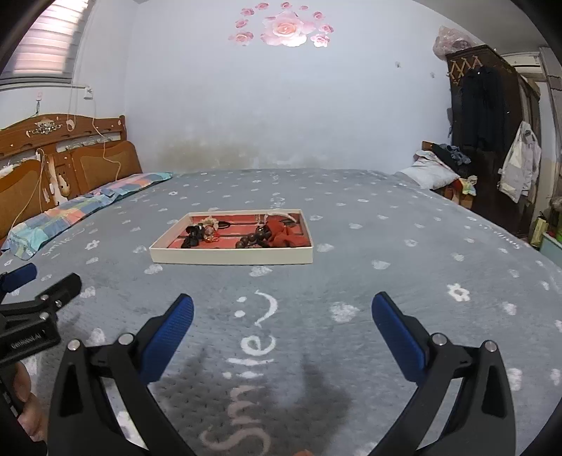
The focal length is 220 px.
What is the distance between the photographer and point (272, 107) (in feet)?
4.814

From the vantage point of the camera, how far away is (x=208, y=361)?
0.192 metres

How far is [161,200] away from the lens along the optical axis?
878 mm

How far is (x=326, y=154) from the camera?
63.80 inches

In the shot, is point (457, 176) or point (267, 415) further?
point (457, 176)

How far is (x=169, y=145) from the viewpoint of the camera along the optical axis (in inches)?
61.03

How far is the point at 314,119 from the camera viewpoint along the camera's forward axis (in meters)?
1.508

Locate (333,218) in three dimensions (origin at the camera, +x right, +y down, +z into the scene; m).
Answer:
(0.152, -0.037, 0.619)

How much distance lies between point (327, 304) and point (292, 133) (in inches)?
60.23

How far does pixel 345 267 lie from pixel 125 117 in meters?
2.154

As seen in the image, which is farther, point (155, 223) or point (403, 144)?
point (403, 144)

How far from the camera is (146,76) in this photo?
1265 millimetres

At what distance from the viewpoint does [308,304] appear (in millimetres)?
284

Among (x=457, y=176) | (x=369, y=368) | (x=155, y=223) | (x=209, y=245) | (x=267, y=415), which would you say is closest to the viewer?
(x=267, y=415)

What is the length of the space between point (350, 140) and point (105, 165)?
6.165 feet

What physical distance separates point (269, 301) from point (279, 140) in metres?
1.510

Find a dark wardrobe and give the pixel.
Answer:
[492, 140]

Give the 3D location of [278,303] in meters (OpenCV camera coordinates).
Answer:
(-0.004, 0.101, 0.289)
